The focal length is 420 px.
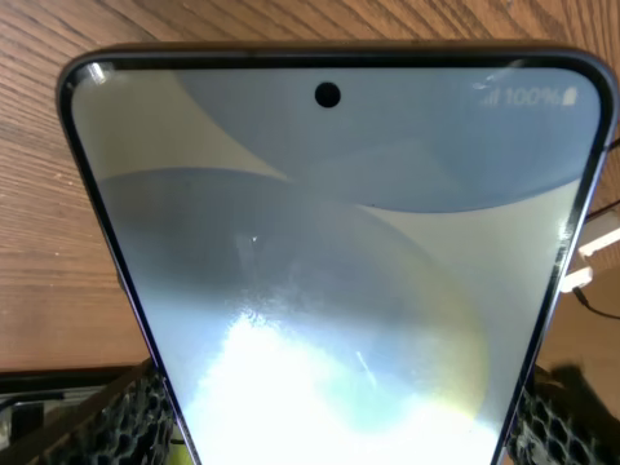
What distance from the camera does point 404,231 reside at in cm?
6.5

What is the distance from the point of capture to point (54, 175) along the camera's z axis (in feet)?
0.666

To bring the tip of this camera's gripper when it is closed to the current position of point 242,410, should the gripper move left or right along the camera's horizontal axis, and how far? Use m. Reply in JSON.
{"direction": "left", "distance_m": 0.023}

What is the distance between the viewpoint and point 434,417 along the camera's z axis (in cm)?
8.8

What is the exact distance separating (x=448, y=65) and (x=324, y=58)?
0.016 m

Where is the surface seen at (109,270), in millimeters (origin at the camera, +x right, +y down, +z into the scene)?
(-132, 25, 290)

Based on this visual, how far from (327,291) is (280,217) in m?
0.016

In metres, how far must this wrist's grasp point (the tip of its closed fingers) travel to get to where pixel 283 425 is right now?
0.017

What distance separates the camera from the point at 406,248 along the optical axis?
2.62 inches

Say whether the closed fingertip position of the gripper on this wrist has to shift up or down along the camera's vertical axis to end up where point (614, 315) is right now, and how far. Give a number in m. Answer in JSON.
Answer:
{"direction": "down", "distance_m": 0.131}

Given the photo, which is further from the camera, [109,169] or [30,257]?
[30,257]

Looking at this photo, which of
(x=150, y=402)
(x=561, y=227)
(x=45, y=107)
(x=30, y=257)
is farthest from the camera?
(x=30, y=257)

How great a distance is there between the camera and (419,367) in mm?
81

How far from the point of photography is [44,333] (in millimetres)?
348

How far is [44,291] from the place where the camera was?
29.2 cm

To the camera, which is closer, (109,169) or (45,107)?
(109,169)

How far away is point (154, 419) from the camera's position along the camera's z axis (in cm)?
8.4

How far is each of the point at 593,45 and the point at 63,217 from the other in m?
0.298

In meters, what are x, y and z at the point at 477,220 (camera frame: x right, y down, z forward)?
(0.025, -0.002, 0.061)

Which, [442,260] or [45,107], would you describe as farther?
[45,107]

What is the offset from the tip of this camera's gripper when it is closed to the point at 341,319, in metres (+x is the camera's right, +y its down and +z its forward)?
(-0.002, -0.018, -0.018)

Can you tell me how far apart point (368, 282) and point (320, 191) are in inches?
0.74

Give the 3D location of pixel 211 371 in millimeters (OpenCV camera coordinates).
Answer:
(-20, 29, 88)

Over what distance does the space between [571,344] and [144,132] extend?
967 mm

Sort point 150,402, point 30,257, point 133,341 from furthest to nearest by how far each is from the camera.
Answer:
point 133,341, point 30,257, point 150,402

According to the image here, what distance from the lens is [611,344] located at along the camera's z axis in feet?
2.510

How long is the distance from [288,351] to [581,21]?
8.69 inches
